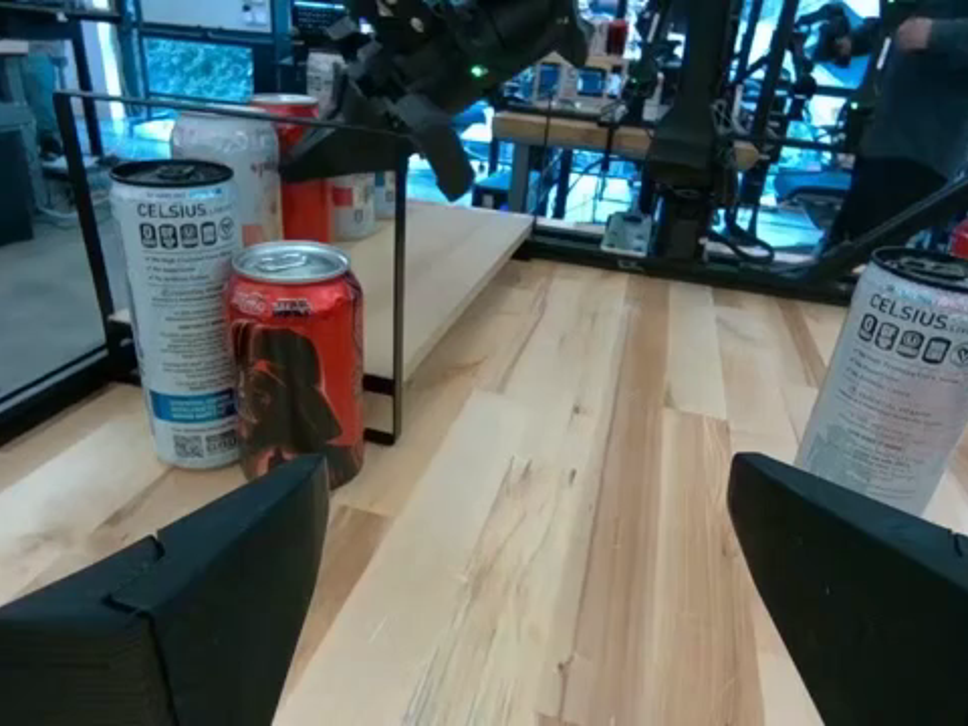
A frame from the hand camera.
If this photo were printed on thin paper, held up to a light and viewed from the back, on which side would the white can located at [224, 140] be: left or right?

right

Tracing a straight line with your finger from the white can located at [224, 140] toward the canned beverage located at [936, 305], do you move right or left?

right

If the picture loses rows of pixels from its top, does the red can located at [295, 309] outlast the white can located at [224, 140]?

yes

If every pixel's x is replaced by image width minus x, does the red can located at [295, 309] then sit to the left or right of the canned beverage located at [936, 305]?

right

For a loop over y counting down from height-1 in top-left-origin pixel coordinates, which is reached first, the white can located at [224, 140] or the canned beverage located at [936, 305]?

the canned beverage

